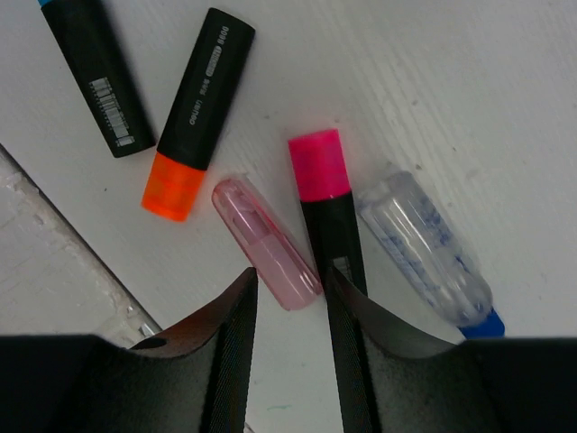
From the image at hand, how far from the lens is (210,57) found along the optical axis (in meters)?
0.16

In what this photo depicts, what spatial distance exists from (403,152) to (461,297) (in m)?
0.08

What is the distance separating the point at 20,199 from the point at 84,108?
65 mm

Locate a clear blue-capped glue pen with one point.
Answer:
[419, 248]

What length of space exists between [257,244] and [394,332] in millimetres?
123

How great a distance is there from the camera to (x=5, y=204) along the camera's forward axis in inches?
7.76

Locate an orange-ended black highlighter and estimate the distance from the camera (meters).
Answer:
(200, 108), 0.169 meters

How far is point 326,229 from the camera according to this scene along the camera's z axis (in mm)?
186

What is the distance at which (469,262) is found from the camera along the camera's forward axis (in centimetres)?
18.5

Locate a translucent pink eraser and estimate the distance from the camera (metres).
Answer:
(266,242), 0.193 metres

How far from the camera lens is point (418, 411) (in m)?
0.05

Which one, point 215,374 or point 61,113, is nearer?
point 215,374

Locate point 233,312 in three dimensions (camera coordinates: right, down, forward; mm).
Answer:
(-16, 24, 93)

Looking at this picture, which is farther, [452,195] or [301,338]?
[301,338]

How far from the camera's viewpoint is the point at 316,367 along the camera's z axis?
23.5 centimetres

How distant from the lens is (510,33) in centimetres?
16.5

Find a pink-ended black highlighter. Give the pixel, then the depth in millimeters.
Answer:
(325,194), 179 millimeters

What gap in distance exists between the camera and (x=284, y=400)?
24.6 cm

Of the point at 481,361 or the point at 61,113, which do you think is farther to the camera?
the point at 61,113

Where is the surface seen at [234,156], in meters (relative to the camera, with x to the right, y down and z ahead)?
(-0.033, -0.035, 0.191)

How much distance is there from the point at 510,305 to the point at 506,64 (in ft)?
0.45
